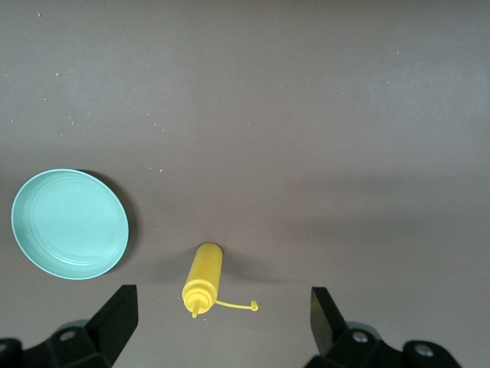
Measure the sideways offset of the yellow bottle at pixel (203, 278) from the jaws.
4.5 centimeters to the left
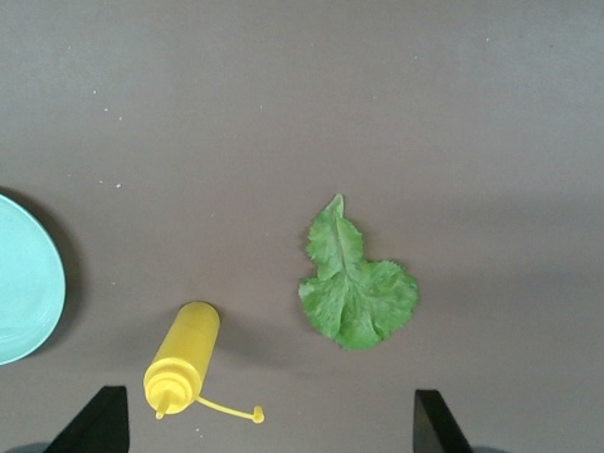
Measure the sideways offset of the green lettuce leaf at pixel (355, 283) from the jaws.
6.5 centimeters to the right
